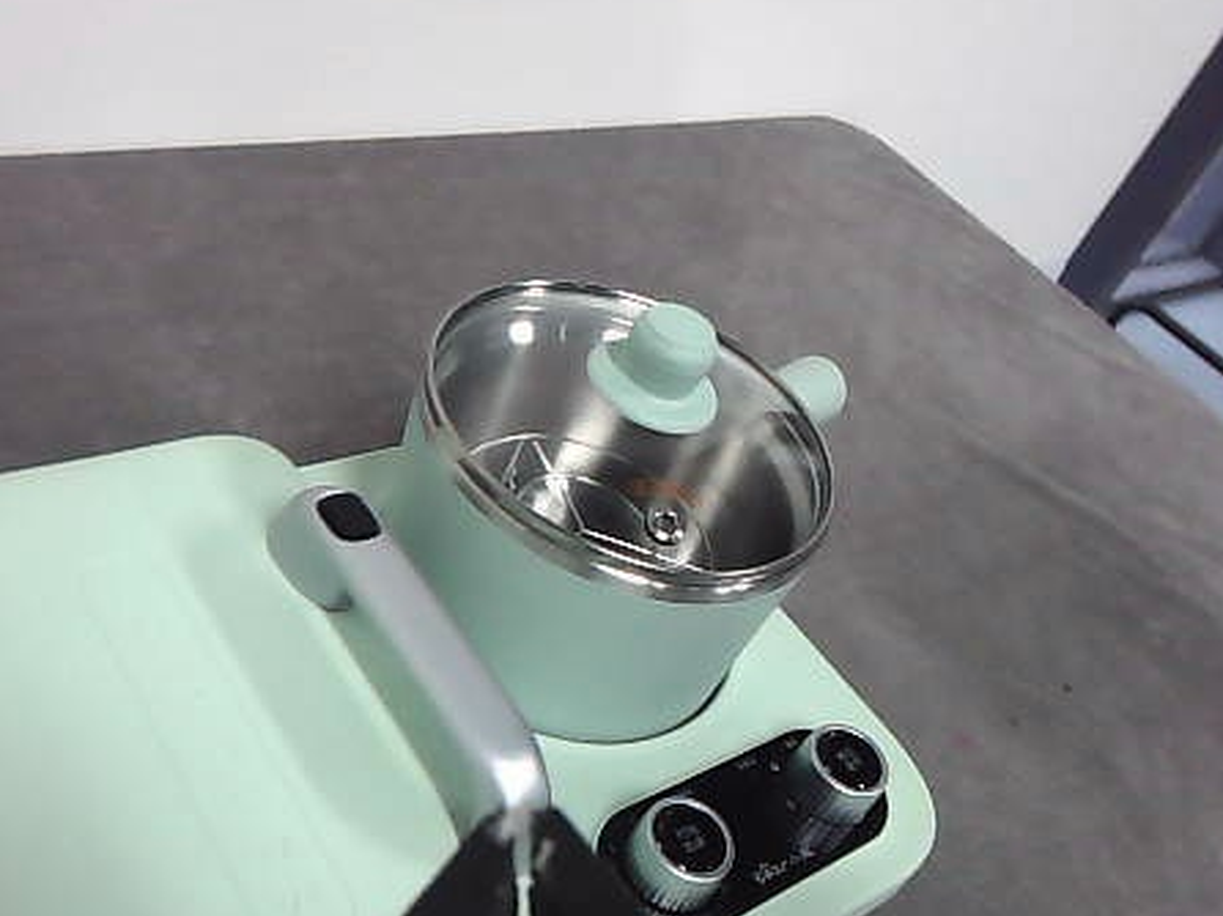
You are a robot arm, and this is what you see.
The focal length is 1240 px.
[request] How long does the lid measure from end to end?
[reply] 15.2 centimeters
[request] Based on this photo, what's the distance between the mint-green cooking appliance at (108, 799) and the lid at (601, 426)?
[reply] 20.7 centimeters
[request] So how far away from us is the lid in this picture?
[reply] 44.5 centimeters
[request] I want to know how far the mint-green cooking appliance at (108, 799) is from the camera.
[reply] 35.0 centimeters
